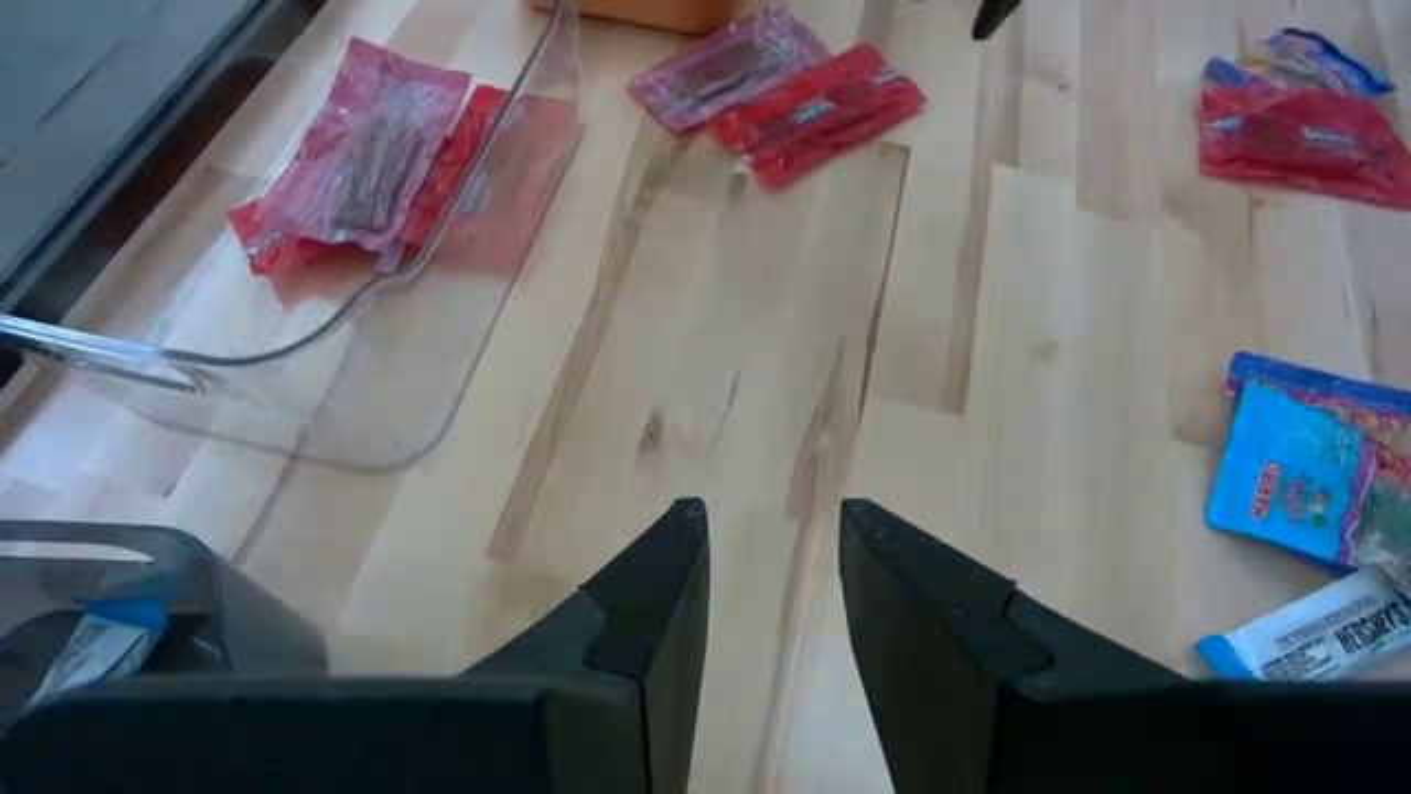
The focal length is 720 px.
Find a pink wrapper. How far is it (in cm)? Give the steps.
Position in the image: (340, 197)
Opposite edges: (314, 123), (425, 177)
Size in the image = √((425 - 314)² + (177 - 123)²) = 123 px
True size ≈ 6.0 cm
Depth = focal length × true size / size in the image = 720 × 6.0 / 123 = 35.1 cm
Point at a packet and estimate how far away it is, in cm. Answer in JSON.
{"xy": [841, 102], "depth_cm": 38.7}
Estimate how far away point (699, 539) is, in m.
0.090
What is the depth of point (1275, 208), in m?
0.365
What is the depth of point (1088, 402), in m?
0.311
